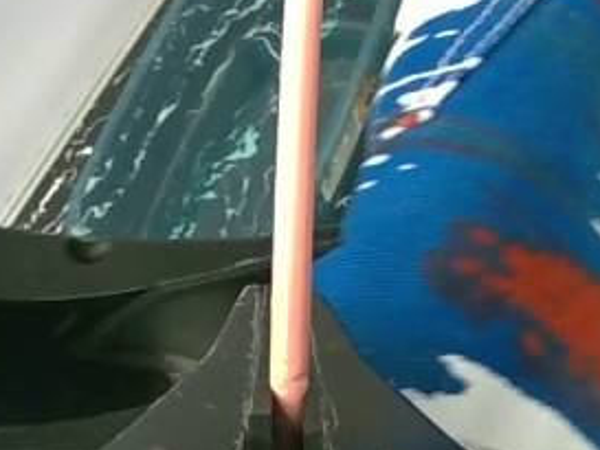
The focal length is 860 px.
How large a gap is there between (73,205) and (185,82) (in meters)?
0.181

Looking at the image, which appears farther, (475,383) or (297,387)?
(475,383)

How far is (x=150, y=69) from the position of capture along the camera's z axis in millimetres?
940

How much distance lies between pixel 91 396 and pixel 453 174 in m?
0.095

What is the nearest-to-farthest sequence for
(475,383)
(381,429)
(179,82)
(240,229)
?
(381,429), (475,383), (240,229), (179,82)

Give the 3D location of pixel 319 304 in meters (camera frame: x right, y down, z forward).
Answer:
(0.003, 0.012, 0.132)

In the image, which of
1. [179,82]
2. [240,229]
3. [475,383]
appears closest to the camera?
[475,383]

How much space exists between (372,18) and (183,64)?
26.0 cm

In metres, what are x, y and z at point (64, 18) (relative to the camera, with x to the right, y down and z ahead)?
(-0.285, -0.250, 1.030)

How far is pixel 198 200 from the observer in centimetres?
84.1

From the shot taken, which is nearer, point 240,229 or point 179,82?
point 240,229

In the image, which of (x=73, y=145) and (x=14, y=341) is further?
(x=73, y=145)

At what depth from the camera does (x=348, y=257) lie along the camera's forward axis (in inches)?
7.58

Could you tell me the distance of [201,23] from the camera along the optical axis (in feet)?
3.172

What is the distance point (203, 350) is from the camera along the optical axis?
205 millimetres

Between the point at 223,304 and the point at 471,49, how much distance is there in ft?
0.283

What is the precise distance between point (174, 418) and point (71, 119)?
3.121ft

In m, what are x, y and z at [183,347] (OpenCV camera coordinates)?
(-0.027, 0.029, 0.203)

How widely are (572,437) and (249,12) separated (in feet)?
2.704

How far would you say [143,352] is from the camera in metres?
0.198

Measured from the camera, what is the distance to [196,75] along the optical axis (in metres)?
0.930

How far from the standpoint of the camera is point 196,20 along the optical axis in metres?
0.967

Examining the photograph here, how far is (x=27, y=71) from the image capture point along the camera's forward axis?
101.3cm
